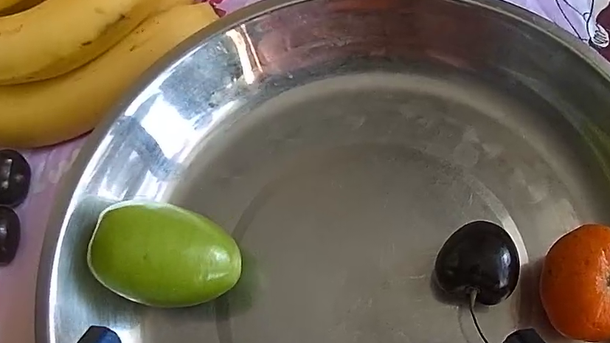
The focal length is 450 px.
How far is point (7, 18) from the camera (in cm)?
17.6
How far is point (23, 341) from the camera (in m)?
0.171
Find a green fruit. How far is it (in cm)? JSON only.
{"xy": [158, 254], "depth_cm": 14.3}
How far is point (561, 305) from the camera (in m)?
0.123
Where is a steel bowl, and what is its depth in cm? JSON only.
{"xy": [342, 125], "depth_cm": 18.5}
